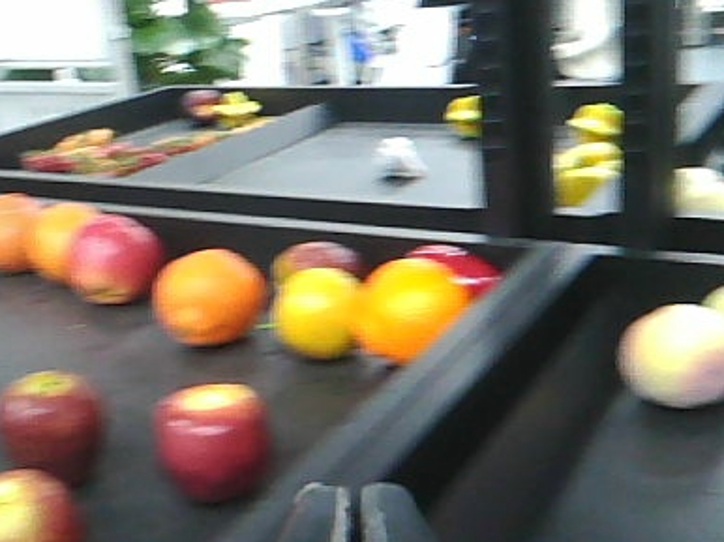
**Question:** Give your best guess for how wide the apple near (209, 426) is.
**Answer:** 77 millimeters.

